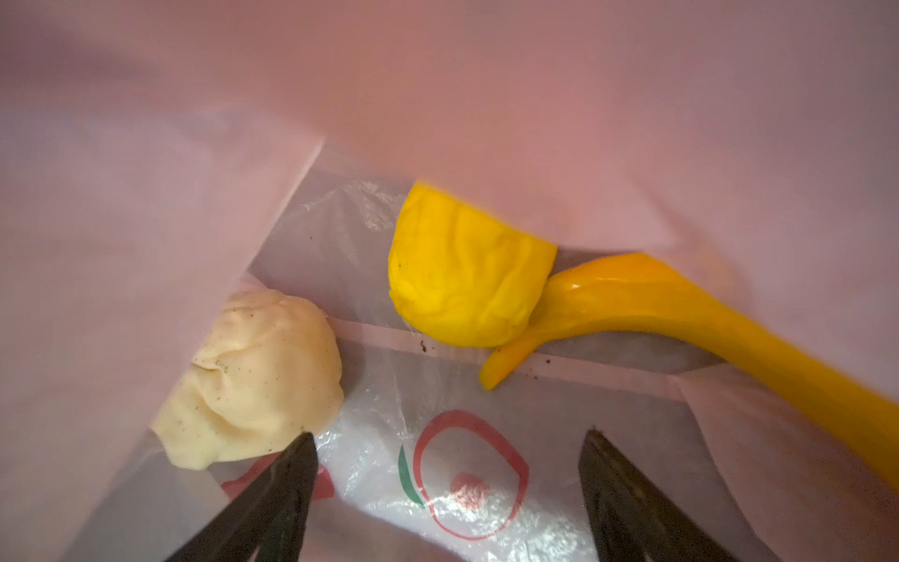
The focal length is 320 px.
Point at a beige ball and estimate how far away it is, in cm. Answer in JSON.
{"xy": [262, 375], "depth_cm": 13.1}
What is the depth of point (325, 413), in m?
0.148
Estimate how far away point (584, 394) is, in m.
0.134
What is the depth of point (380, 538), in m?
0.141
